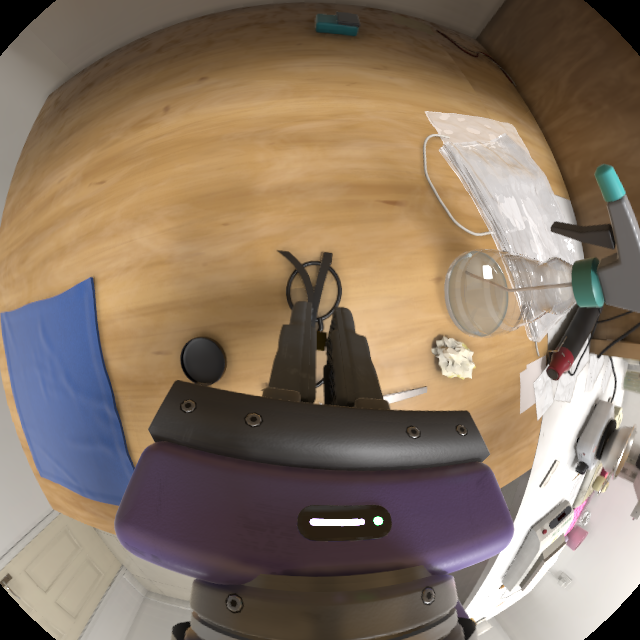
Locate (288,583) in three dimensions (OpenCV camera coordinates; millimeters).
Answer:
(-5, 43, 24)

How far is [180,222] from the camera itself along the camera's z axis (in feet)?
0.730

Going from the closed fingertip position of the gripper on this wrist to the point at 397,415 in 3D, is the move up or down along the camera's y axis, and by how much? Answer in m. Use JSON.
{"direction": "down", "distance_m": 0.025}

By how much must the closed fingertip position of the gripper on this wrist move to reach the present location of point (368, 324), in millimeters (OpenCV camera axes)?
(48, 2, 90)

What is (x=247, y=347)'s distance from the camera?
233 mm

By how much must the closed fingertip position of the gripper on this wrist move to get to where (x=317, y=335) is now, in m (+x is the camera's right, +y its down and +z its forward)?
(-0.001, 0.007, 0.001)

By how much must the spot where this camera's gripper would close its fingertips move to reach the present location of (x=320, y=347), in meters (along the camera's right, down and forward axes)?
(0.001, 0.015, 0.001)

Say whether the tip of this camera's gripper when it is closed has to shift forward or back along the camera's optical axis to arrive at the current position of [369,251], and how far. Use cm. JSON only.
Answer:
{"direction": "forward", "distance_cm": 8.8}

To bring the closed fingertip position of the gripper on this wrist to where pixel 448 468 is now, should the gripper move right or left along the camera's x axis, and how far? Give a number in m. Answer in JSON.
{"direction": "right", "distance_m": 0.034}

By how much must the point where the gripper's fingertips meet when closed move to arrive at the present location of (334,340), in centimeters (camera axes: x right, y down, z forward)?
(0.7, 0.7, -3.7)

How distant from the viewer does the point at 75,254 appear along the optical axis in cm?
20.7

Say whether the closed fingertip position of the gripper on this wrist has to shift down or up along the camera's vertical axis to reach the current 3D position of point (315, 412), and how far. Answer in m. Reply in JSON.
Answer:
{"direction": "down", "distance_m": 0.022}

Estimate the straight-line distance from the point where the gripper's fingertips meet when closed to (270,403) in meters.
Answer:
0.093

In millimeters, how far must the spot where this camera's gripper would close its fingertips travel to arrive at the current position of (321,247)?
111

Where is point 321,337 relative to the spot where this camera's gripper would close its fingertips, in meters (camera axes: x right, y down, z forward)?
(0.001, 0.008, 0.002)

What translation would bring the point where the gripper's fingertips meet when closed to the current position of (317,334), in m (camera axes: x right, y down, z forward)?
(-0.001, 0.006, 0.001)

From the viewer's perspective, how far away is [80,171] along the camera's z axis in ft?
0.656
